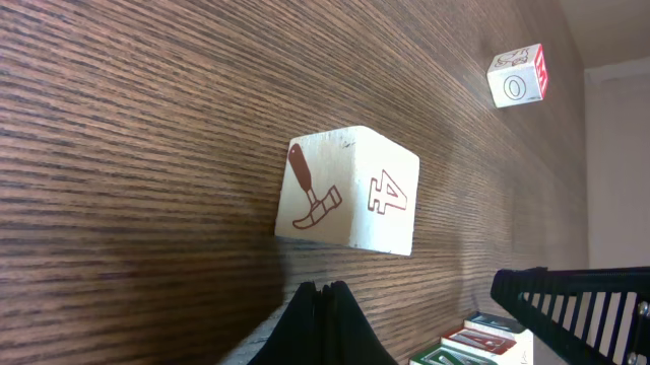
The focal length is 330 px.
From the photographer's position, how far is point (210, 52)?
0.09m

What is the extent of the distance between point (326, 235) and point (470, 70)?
18.3 centimetres

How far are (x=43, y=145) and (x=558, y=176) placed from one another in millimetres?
493

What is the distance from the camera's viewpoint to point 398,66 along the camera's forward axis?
5.95 inches

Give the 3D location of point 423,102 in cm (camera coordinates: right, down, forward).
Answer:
(4.9, -4.1, 16.7)

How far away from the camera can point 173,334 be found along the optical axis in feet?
0.25

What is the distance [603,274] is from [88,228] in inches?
7.71

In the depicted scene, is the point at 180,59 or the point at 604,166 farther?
the point at 604,166

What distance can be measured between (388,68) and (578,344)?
5.93 inches

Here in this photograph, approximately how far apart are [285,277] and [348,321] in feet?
0.12

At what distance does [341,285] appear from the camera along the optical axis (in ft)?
0.29

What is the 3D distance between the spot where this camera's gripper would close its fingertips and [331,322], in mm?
18

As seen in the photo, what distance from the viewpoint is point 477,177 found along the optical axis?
216mm

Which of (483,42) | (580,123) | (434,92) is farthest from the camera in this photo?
(580,123)

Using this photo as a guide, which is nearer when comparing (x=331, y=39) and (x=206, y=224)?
(x=206, y=224)

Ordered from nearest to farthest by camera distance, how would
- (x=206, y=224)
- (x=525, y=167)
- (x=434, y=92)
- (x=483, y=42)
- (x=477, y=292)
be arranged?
(x=206, y=224) → (x=434, y=92) → (x=477, y=292) → (x=483, y=42) → (x=525, y=167)

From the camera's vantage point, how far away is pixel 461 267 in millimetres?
194

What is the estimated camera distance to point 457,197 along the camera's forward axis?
0.632 feet

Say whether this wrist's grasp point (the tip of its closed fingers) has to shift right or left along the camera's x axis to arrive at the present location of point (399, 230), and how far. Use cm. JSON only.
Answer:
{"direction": "right", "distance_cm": 2.2}

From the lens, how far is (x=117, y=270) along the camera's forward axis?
69 millimetres

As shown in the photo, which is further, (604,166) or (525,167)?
(604,166)

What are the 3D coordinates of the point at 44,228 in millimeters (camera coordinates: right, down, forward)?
(-53, 9, 61)

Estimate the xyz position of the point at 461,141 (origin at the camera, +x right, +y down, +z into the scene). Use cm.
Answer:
(8.3, -2.5, 20.0)

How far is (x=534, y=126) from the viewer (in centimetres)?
33.3

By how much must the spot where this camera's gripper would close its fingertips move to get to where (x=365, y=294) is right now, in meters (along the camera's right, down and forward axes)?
(0.016, 0.010, 0.033)

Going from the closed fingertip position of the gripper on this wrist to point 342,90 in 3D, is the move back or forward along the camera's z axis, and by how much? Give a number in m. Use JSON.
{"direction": "forward", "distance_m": 0.027}

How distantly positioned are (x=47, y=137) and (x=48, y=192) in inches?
0.41
